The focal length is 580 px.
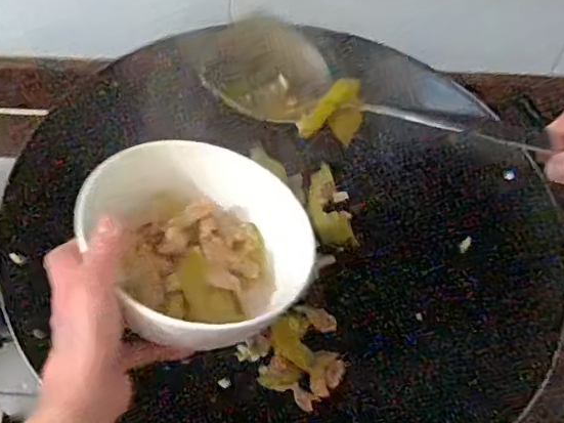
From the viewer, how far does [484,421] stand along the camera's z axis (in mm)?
553

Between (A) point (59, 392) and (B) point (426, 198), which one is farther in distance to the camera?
(B) point (426, 198)

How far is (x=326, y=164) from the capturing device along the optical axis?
2.081 feet

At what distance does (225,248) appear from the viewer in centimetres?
42.9

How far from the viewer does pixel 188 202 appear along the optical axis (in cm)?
42.3

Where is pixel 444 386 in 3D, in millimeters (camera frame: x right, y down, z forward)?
(157, 174, 570)

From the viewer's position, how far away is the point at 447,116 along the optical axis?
59.7 cm

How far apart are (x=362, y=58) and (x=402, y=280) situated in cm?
23.4

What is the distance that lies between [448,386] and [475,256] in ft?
0.424

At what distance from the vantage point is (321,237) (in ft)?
2.026

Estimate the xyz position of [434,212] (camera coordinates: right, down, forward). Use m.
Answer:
(0.151, 0.004, 0.601)

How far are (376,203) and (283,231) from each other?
0.219 metres

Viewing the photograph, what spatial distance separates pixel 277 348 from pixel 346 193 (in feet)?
0.638

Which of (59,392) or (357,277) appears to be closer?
(59,392)

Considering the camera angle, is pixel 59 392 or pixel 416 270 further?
pixel 416 270

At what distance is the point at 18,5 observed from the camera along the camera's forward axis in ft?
2.414

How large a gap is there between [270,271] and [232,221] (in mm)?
48

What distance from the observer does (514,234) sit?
0.561 m

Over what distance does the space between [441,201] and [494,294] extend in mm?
104

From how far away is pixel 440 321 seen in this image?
589mm

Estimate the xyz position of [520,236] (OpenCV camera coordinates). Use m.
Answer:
(0.217, 0.025, 0.557)
